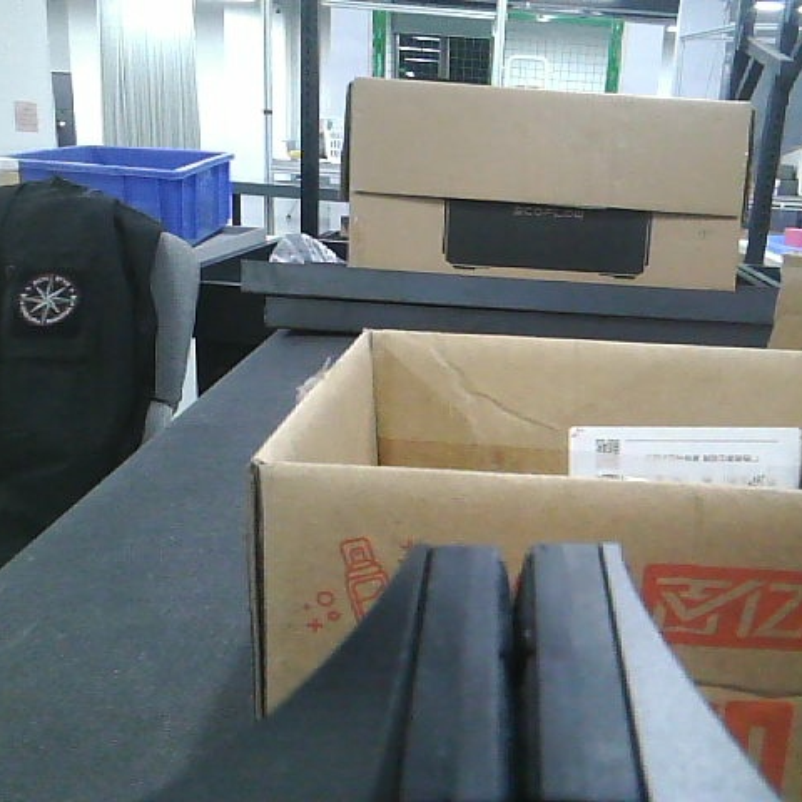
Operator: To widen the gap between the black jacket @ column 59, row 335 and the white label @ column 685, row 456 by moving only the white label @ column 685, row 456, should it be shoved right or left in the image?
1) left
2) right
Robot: 2
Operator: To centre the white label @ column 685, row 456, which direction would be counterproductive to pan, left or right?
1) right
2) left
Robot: 2
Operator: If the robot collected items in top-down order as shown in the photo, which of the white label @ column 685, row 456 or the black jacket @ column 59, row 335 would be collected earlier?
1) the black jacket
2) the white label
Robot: 1
